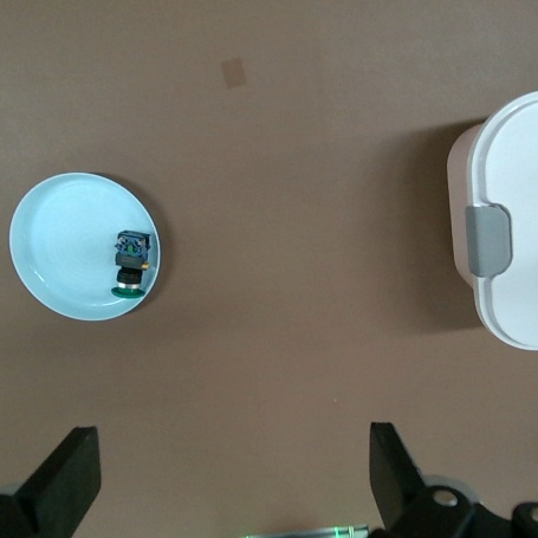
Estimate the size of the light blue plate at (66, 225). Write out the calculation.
Real size ≈ 18.2 cm
Edges: (10, 246), (159, 246)
Apparent size = 159 - 10 = 149 px
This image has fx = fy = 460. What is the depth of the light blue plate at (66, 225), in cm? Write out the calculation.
Distance = focal length · real size / apparent size = 460 · 18.2 / 149 = 56.2 cm
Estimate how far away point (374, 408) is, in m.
0.62
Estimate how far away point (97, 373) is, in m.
0.61
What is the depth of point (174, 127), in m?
0.54
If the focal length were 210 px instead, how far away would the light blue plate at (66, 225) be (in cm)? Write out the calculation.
Distance = focal length · real size / apparent size = 210 · 18.2 / 149 = 25.7 cm
